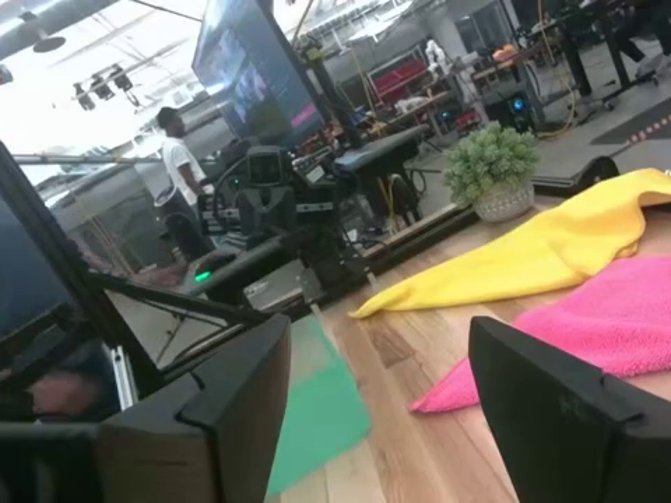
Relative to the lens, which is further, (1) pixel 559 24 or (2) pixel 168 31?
(1) pixel 559 24

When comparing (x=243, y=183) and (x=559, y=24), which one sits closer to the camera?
(x=243, y=183)

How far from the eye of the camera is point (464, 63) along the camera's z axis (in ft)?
14.121

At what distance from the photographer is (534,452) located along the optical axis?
0.256ft

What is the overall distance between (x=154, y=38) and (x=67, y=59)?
0.699 metres

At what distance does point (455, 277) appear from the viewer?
0.585m

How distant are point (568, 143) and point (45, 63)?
4.328 meters

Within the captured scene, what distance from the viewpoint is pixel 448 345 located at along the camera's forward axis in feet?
1.564

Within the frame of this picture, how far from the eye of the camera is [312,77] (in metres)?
1.007

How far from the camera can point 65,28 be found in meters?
3.447

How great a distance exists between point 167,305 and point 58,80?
12.403 feet

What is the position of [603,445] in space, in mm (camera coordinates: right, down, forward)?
(36, 26, 61)

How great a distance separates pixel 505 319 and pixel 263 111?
3.061 ft

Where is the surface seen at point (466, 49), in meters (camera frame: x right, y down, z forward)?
(1.234, -1.903, 4.282)

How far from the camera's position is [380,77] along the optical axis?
4.287 meters

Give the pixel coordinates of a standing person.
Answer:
[182,176]

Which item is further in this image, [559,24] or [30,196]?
[559,24]

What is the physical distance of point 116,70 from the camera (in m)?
3.745
